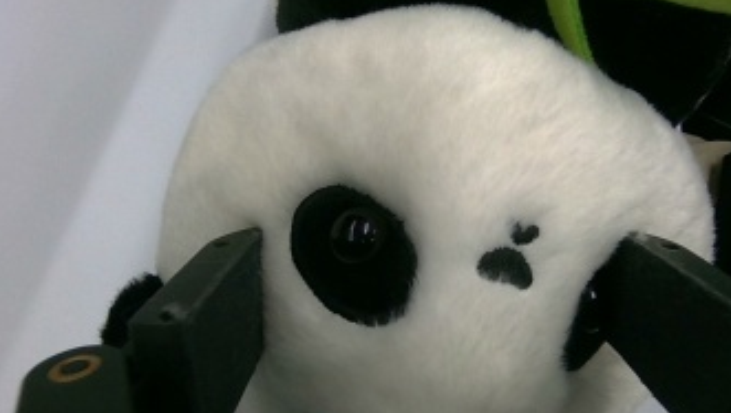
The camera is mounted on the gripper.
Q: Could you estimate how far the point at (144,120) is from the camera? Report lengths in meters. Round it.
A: ~0.21 m
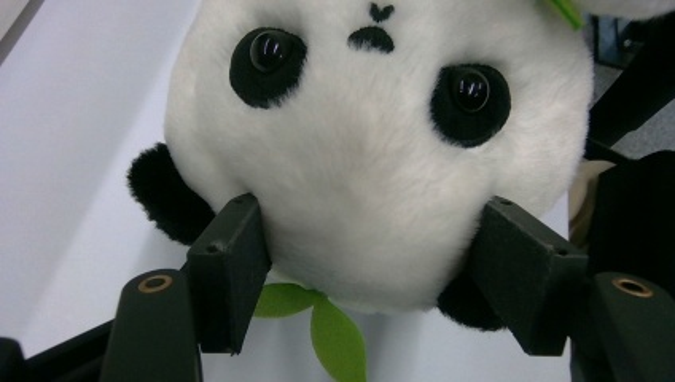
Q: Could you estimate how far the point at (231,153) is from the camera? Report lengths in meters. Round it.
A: ~0.08 m
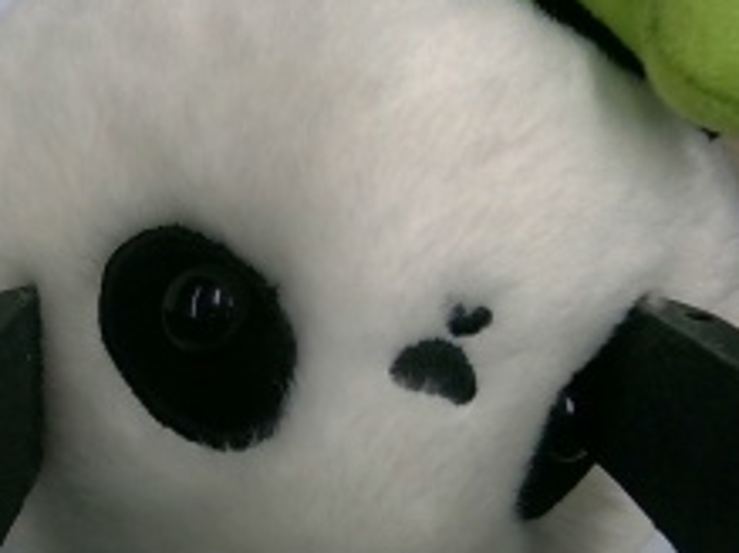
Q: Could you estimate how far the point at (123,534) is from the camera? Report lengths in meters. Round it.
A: ~0.08 m
